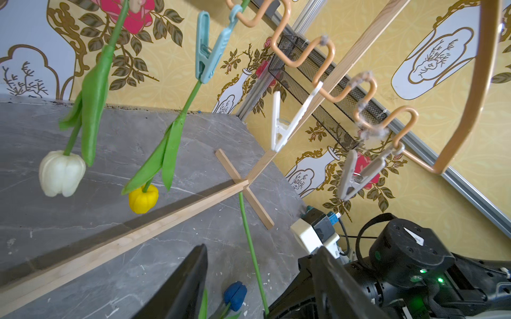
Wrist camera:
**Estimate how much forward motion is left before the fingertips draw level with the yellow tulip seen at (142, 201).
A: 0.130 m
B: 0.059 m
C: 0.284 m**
A: 0.130 m

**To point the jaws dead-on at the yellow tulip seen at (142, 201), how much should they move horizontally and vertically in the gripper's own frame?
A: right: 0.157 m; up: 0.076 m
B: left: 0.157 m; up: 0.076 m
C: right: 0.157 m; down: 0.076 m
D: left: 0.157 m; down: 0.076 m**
D: left: 0.157 m; down: 0.076 m

